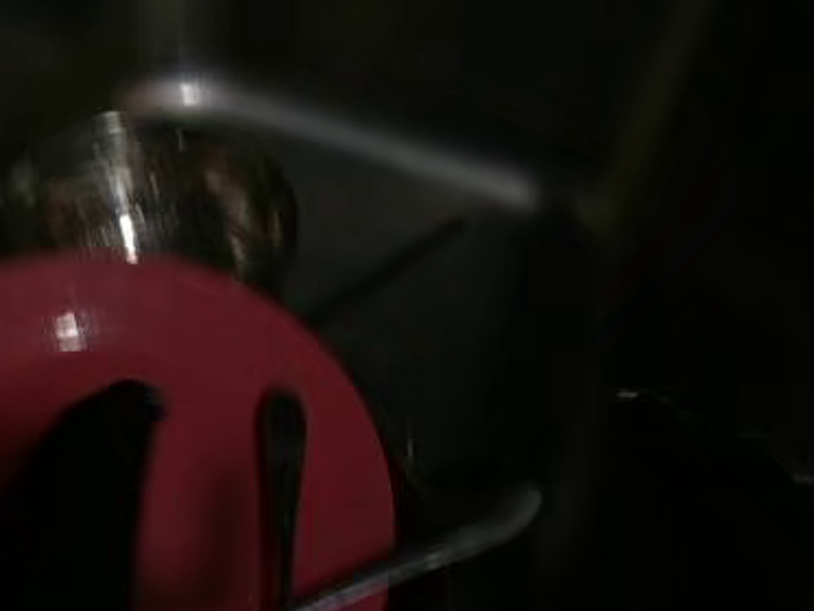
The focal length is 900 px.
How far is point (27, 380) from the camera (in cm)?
31.9
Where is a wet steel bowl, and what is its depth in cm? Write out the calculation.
Pixel: (127, 186)
Edge pixels: (10, 173), (295, 216)
Size in the image = sqrt((295 - 10)**2 + (216 - 173)**2) = 288 px
Actual size ~ 12.8 cm
Depth = focal length * actual size / size in the image = 900 * 12.8 / 288 = 40.0 cm
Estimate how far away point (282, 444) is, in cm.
23.1
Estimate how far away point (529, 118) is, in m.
0.488
